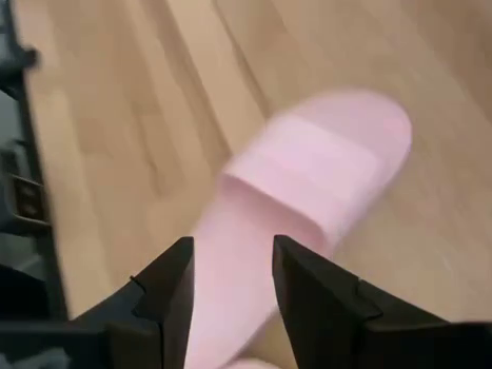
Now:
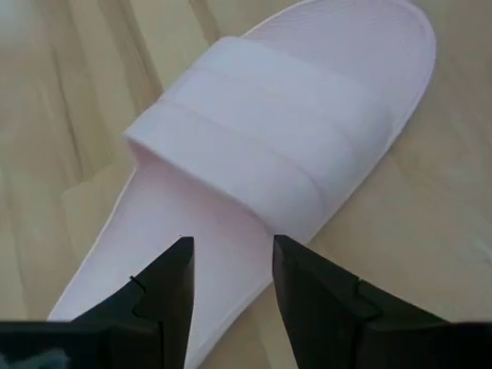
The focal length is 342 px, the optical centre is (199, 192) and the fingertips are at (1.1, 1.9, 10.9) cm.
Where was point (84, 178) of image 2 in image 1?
[162, 197]
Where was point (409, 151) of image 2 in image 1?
[397, 193]
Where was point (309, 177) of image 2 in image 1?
[339, 204]
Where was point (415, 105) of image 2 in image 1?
[402, 165]
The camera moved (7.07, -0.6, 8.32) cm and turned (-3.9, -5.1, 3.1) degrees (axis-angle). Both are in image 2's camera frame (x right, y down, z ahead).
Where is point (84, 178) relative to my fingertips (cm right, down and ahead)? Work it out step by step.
In image 1: (162, 197)
Lens distortion: small
With the camera's turn undone = (162, 197) rotated by (3.9, 5.1, -3.1) degrees = (192, 175)
Shift in x = 192 - 84 = 108 px
Pixels from centre = 192 - 199 = -7 px
Depth = (focal length · move right - pixels from centre · move ahead) / shift = (342 · 7.07 - (-7) · 8.32) / 108 = (2417.94 - (-58.24)) / 108 = 2476.18 / 108 = 22.9 cm
Right of the camera = (x - centre x) · depth / focal length = (84 - 199) · 22.9 / 342 = -7.7 cm
Down from the camera = (y - centre y) · depth / focal length = (178 - 192) · 22.9 / 342 = -0.9 cm
Offset = (right, down, depth) - fingertips = (-7.7, -0.9, 22.9) - (1.1, 1.9, 10.9) = (-8.8, -2.8, 12.0) cm
Would closing now pinch that exact spot? no
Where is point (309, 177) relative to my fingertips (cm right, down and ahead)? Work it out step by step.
In image 1: (339, 204)
Lens distortion: small
With the camera's turn undone = (339, 204) rotated by (3.9, 5.1, -3.1) degrees = (376, 172)
Shift in x = 376 - 309 = 67 px
Pixels from centre = 376 - 199 = 177 px
Depth = (focal length · move right - pixels from centre · move ahead) / shift = (342 · 7.07 - 177 · 8.32) / 67 = (2417.94 - 1472.64) / 67 = 945.3 / 67 = 14.1 cm
Right of the camera = (x - centre x) · depth / focal length = (309 - 199) · 14.1 / 342 = 4.5 cm
Down from the camera = (y - centre y) · depth / focal length = (177 - 192) · 14.1 / 342 = -0.6 cm
Offset = (right, down, depth) - fingertips = (4.5, -0.6, 14.1) - (1.1, 1.9, 10.9) = (3.4, -2.5, 3.2) cm
Would closing now pinch that exact spot? no
